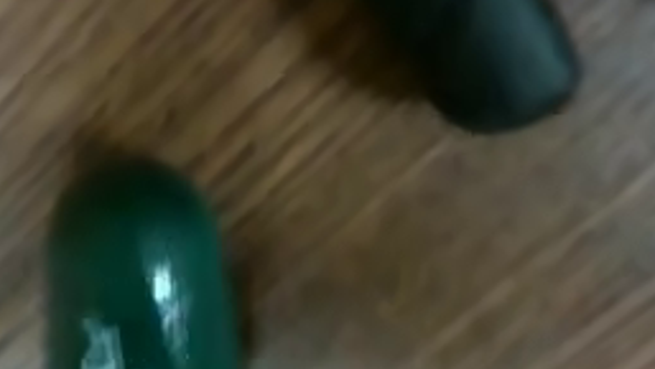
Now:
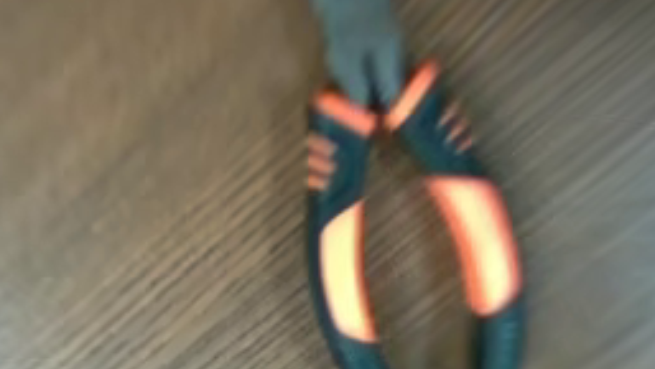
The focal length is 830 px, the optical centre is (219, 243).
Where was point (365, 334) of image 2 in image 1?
out of view
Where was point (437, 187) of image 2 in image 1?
out of view
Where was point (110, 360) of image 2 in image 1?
out of view
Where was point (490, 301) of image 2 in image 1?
out of view
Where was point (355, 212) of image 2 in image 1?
out of view
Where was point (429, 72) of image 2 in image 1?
out of view
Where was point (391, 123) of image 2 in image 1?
out of view
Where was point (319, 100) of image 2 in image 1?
out of view
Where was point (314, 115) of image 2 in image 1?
out of view
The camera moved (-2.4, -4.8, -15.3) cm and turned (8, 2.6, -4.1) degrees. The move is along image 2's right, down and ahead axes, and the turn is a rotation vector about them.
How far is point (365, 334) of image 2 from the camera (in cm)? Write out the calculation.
Same point in image 1: out of view, so can't triangulate
Depth by eye ≈ 21.5 cm
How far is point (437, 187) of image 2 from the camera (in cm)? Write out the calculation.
Same point in image 1: out of view, so can't triangulate
Depth by eye ≈ 21.1 cm
